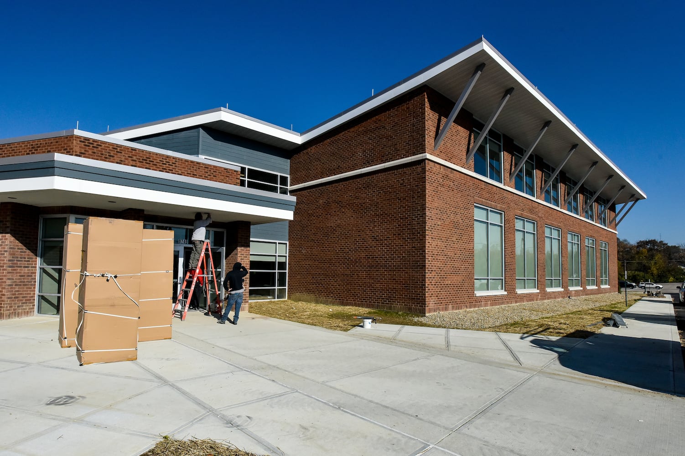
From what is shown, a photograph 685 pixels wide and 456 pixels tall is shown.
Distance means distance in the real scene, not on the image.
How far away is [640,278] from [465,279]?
7173 centimetres

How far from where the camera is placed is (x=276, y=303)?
1759 cm

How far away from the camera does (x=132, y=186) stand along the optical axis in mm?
10266

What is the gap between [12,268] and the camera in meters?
11.0

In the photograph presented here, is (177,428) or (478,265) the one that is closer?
(177,428)

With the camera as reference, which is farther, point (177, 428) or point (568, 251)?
point (568, 251)

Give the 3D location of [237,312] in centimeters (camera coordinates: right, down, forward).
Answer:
(-272, 220, 1098)

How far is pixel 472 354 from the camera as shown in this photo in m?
8.41

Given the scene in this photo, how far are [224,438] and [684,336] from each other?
13.3 m

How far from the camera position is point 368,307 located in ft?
51.6

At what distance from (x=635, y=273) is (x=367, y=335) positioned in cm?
8024

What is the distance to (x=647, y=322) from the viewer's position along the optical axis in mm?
14555

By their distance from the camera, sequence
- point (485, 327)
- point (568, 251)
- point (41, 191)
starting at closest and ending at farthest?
point (41, 191) → point (485, 327) → point (568, 251)

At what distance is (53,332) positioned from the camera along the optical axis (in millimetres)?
9211

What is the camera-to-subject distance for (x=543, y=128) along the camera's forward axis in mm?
19391

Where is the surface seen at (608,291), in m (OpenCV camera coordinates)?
(21.92, 5.24, 34.78)

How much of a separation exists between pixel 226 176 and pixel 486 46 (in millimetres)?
9038

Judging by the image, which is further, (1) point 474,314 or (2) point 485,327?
(1) point 474,314

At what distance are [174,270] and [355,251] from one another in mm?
6647

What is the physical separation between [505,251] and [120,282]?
15.9 m

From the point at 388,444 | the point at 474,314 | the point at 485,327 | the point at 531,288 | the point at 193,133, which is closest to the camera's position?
the point at 388,444

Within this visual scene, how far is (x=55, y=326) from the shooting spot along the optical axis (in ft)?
32.9

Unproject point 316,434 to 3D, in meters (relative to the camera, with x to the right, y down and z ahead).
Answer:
(-0.26, 2.06, 4.21)
